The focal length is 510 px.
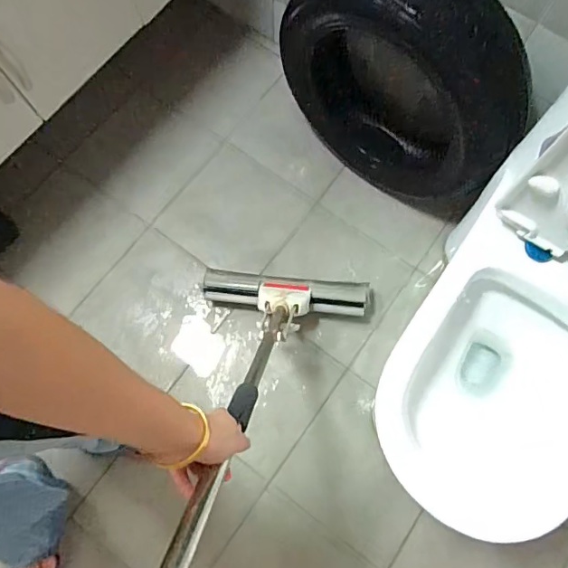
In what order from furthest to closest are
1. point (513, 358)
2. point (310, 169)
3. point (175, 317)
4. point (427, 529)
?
point (310, 169)
point (175, 317)
point (427, 529)
point (513, 358)

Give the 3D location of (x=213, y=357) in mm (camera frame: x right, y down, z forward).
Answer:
(-174, 182, 1275)

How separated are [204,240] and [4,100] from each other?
58.3cm

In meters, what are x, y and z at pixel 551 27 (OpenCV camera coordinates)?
(0.498, -0.477, 0.907)

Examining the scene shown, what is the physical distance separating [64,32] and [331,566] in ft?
4.034

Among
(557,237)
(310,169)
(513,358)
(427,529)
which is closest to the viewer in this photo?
(557,237)

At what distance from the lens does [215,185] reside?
4.616 feet

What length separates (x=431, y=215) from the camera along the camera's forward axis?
1.309 metres

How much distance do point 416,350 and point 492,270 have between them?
0.193 metres

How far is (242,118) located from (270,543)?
115.8cm

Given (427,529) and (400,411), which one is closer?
(400,411)

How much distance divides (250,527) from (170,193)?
0.905 m

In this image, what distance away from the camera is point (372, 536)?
1132 mm

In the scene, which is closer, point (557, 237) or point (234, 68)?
point (557, 237)

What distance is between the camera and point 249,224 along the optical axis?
1.381 meters

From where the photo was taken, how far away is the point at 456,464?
2.753 feet

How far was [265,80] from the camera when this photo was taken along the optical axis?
1.519 metres

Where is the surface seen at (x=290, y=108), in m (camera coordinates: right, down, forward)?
(0.019, -0.498, 1.413)

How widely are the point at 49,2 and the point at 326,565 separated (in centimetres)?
125.4

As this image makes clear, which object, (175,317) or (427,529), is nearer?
(427,529)

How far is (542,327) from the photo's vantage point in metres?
0.948

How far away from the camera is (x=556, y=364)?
3.076 feet

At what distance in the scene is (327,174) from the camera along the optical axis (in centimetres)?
143.7
